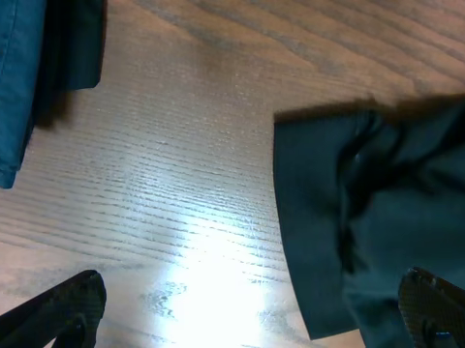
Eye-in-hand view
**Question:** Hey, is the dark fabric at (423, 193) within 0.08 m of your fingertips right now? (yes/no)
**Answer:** No

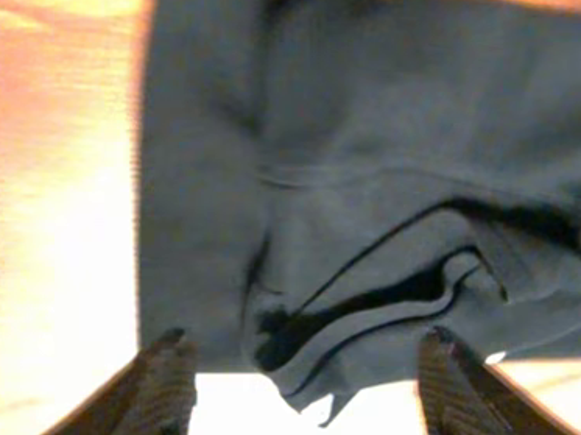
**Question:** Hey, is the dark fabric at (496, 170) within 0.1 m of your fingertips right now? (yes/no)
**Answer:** No

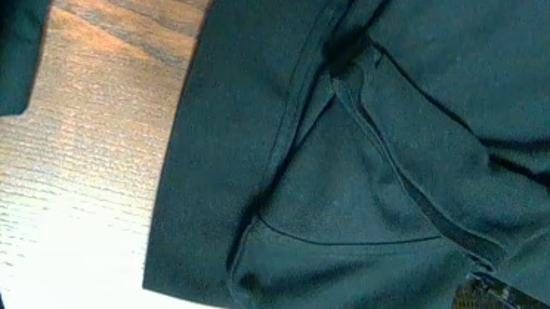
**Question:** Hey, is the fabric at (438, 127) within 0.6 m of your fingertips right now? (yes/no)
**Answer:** Yes

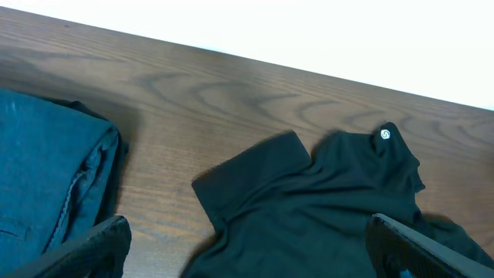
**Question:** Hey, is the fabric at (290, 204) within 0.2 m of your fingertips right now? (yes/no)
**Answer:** No

